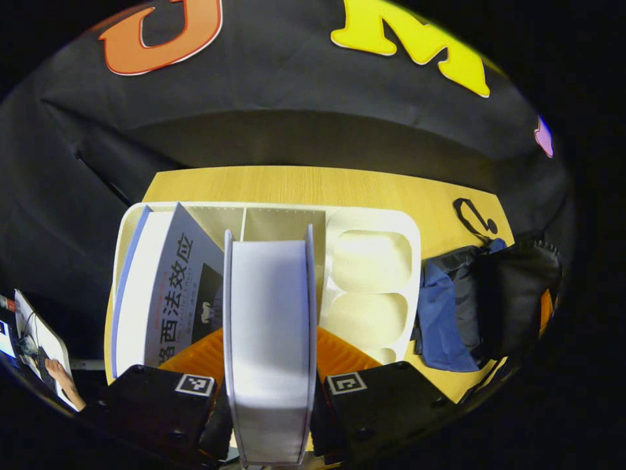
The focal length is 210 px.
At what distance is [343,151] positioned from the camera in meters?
0.435

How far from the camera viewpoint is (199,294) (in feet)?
0.506

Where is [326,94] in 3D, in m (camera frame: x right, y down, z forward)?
(0.040, -0.280, 0.295)

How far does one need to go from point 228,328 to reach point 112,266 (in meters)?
0.840

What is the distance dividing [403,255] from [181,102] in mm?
456

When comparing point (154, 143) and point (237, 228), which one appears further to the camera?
point (154, 143)

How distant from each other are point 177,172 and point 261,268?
508 mm

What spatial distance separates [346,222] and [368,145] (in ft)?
1.015

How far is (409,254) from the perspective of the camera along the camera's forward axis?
198 mm

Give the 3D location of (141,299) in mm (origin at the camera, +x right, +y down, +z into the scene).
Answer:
(-101, 45, 89)

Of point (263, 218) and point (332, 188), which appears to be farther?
point (332, 188)

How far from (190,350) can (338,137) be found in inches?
17.68

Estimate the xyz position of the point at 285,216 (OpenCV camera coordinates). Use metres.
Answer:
(-0.028, -0.022, 0.212)

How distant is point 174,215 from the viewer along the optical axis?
121 mm

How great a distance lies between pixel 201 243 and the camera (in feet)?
0.537

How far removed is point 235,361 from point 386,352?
0.523 feet

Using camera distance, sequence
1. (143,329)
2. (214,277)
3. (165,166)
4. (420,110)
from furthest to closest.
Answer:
(165,166), (420,110), (214,277), (143,329)

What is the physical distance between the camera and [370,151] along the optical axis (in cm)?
42.9

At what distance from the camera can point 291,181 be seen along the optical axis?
1.503 feet

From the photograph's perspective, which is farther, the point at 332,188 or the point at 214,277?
the point at 332,188

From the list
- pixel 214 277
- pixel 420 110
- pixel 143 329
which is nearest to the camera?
pixel 143 329

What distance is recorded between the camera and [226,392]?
6.2 centimetres

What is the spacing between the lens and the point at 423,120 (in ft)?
1.059
